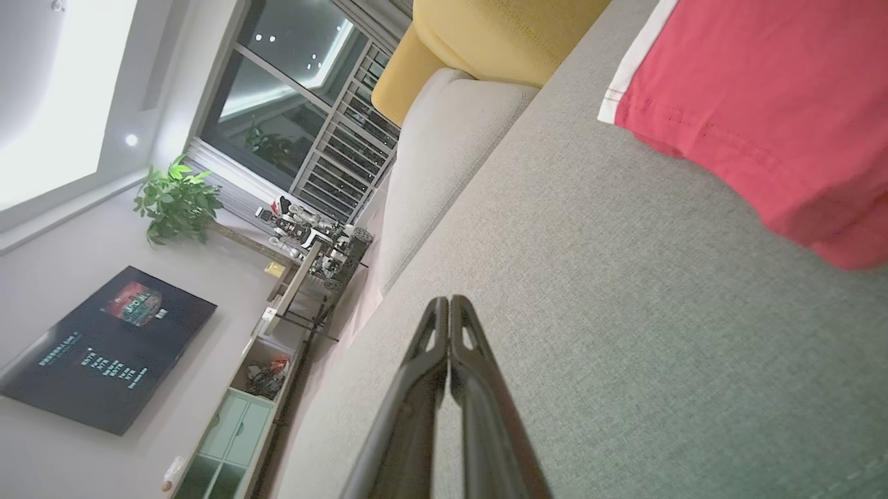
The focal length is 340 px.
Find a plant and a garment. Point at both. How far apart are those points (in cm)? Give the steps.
Plant: at (177, 200), depth ~ 311.0 cm
Garment: at (763, 104), depth ~ 12.7 cm
Gap across the image ~ 267.6 cm
Depth gap = 311.0 - 12.7 = 298.3 cm
Total distance = sqrt(gap across the image**2 + depth gap**2) = sqrt(267.6**2 + 298.3**2) = 400.7 cm
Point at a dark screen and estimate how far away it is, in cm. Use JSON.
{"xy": [105, 347], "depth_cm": 224.3}
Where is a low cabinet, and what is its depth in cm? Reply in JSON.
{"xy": [228, 429], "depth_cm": 209.8}
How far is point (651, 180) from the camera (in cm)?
20.2
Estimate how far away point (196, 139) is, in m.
3.76
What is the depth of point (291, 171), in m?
4.21
